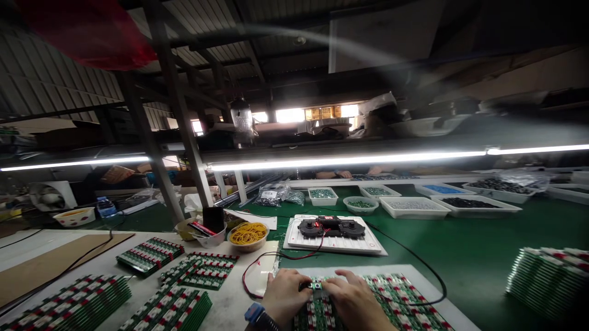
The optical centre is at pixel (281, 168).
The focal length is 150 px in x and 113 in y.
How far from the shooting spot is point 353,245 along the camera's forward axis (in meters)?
0.457

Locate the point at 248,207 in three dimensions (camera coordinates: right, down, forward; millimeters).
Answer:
(-189, 302, 837)

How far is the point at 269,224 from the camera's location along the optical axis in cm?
62.4

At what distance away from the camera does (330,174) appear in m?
1.258

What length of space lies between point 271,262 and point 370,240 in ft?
1.074

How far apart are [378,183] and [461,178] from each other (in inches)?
17.61

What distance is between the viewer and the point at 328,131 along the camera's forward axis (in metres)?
0.494

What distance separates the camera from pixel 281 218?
0.679 meters

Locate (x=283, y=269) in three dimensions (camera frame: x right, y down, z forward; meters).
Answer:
(0.005, 0.323, 0.348)

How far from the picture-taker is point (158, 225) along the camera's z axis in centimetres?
72.6

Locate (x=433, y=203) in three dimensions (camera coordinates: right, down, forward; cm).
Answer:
(67.4, 20.6, 64.5)

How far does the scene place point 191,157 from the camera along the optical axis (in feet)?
1.694

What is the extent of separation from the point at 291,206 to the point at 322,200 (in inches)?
7.09

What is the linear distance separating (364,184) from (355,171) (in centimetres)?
29.5

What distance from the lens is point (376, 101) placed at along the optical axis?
53.4 cm

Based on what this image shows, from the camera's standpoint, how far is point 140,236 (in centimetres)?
59.7

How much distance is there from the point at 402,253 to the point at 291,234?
0.339 m

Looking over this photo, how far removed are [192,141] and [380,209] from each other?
0.875 meters
